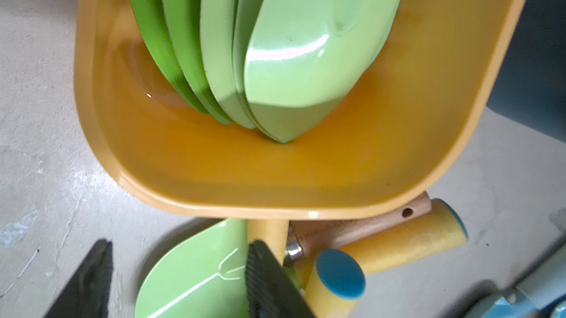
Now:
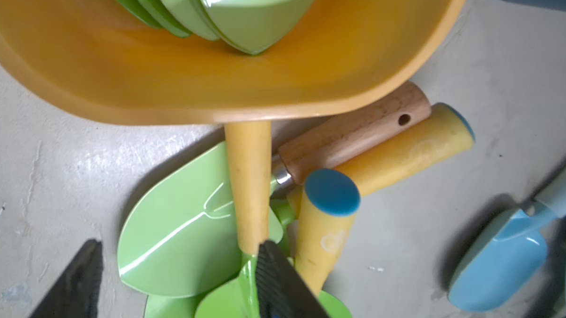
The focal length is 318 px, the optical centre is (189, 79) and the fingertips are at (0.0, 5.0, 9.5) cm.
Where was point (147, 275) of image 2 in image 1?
out of view
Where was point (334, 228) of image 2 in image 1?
[340, 307]
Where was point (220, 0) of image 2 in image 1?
[262, 99]
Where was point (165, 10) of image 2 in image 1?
[215, 101]
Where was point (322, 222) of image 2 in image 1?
[329, 301]
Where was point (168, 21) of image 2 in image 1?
[215, 110]
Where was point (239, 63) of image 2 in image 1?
[270, 149]
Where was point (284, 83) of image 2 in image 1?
[311, 180]
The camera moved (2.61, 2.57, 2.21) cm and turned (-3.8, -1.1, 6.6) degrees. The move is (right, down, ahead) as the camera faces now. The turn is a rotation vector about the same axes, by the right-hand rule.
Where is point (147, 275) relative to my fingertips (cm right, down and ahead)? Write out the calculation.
In image 1: out of view, so can't triangulate
Estimated depth: about 18.6 cm
Right of the camera: about -2.5 cm
Down from the camera: about 10.8 cm
From the fingertips = (right, down, depth) - fingertips = (-2.5, 10.8, 18.6) - (0.0, 5.0, 9.5) = (-2.5, 5.8, 9.1) cm
Between the fingers? no
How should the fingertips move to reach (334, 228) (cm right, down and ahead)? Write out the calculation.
In image 1: (340, 307)
Lens distortion: small, but non-square pixels can throw off triangulation
Estimated depth: about 15.1 cm
Right of the camera: about 6.9 cm
Down from the camera: about 6.7 cm
From the fingertips = (right, down, depth) - fingertips = (6.9, 6.7, 15.1) - (0.0, 5.0, 9.5) = (6.9, 1.7, 5.6) cm
Between the fingers? no
